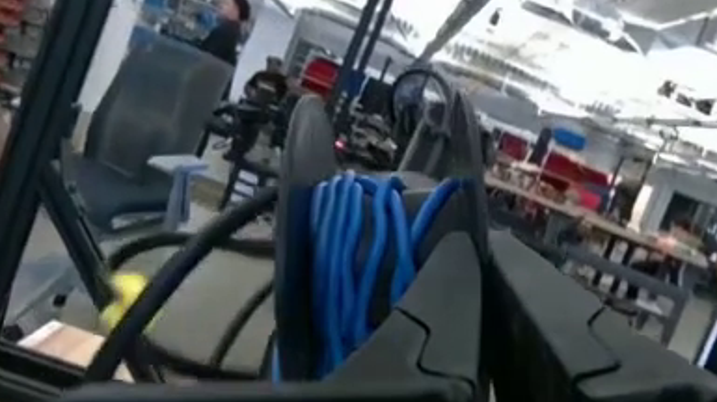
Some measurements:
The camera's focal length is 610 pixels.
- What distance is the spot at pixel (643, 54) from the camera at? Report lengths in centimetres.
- Approximately 493.7 centimetres.
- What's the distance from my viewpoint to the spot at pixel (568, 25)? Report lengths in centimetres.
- Approximately 501.3 centimetres.
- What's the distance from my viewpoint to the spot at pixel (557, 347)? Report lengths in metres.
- Approximately 0.064 metres.
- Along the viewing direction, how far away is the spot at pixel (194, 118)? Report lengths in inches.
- Approximately 96.0 inches.
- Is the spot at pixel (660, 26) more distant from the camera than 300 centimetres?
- Yes.
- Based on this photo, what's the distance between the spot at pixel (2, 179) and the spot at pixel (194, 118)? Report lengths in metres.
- Approximately 1.913 metres.
